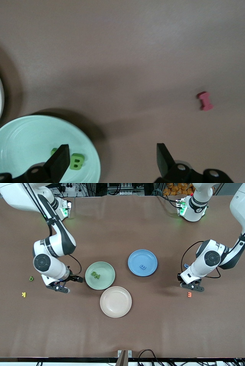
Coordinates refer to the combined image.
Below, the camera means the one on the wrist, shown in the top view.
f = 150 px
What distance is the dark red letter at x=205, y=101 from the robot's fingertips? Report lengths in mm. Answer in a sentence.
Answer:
It's 178 millimetres.
